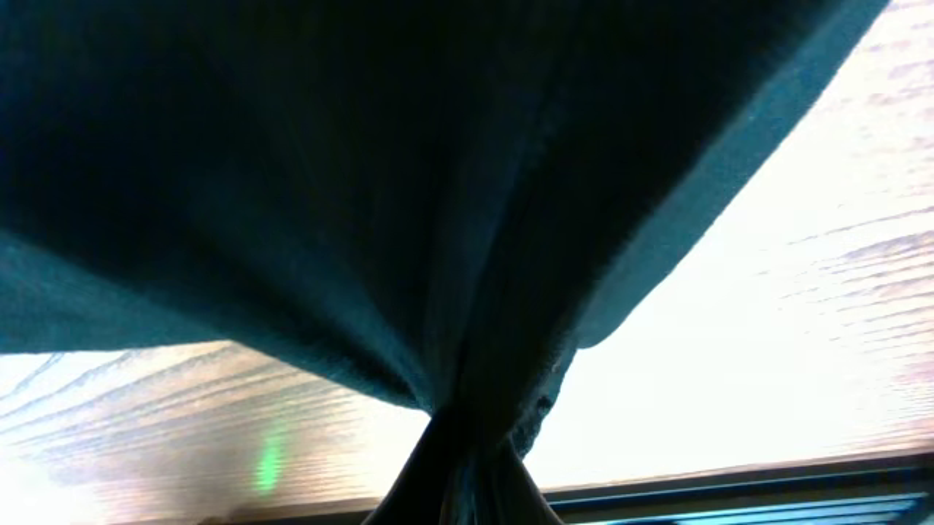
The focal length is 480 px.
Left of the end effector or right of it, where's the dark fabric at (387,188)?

left

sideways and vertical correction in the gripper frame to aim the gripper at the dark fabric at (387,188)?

21 mm to the left, 34 mm up

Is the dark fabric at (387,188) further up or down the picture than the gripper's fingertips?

up

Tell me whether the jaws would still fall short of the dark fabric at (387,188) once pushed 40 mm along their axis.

yes

